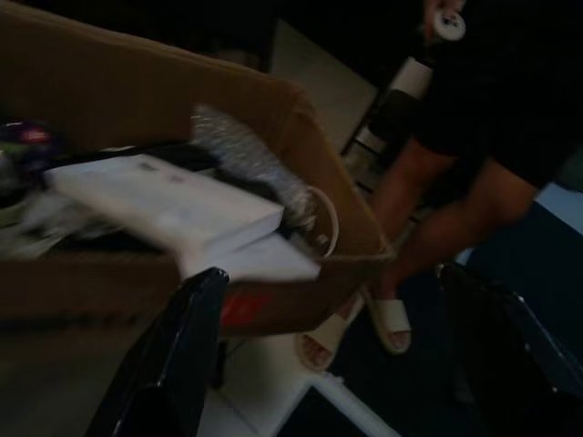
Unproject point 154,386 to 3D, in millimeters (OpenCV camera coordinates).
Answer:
(-25, 30, 65)

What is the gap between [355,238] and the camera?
0.379 meters

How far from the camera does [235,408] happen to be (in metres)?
0.750

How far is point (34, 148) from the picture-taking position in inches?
13.03

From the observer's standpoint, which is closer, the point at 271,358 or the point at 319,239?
the point at 319,239

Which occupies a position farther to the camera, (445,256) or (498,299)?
(445,256)

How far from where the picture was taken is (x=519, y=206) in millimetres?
736

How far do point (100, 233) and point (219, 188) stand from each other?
0.101m

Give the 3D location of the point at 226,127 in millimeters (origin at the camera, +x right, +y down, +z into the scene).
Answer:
(-71, -96, 392)

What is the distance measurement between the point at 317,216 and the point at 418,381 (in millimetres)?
753

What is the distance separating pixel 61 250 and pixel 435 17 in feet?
2.242

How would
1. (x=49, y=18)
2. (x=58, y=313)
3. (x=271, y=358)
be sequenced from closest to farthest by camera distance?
1. (x=58, y=313)
2. (x=49, y=18)
3. (x=271, y=358)

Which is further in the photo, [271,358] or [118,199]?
[271,358]

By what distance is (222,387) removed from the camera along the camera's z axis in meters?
0.764

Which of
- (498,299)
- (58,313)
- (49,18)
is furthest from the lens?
(49,18)

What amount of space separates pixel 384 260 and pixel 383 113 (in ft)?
2.371

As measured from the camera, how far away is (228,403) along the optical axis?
74.9 centimetres

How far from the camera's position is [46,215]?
0.290 meters

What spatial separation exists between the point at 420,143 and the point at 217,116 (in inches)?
21.53

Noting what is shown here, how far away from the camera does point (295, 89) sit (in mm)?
474

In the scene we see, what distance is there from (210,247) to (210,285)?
15.9 centimetres

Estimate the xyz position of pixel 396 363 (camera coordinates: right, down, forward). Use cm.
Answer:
(26.9, 38.4, 96.8)

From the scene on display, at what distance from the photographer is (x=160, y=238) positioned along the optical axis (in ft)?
0.825
